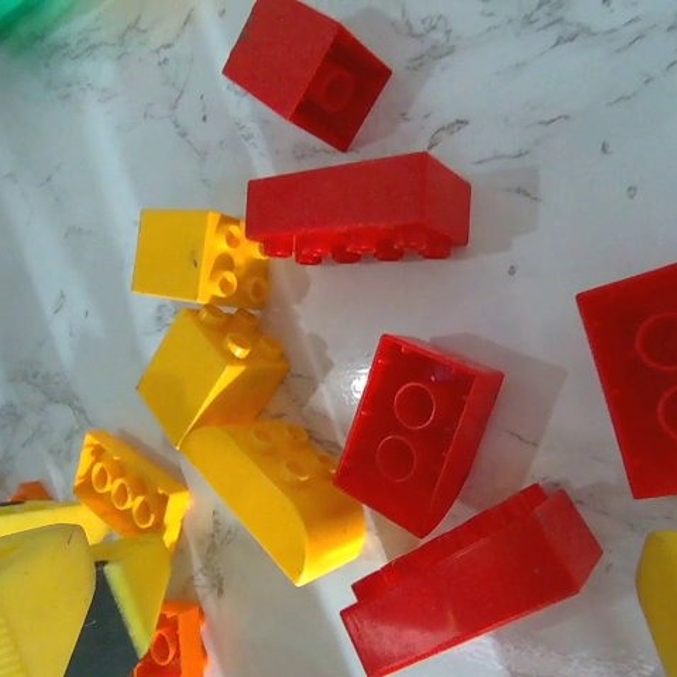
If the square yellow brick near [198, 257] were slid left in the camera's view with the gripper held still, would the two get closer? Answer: no
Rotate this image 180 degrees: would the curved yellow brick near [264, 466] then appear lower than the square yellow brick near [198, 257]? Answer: no
